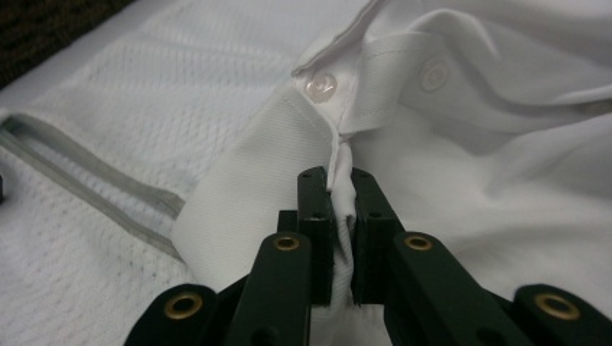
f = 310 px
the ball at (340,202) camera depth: Ball not visible.
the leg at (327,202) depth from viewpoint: No leg visible.
closer to camera (the white shirt at (462,166) vs the surface at (280,257)): The surface at (280,257).
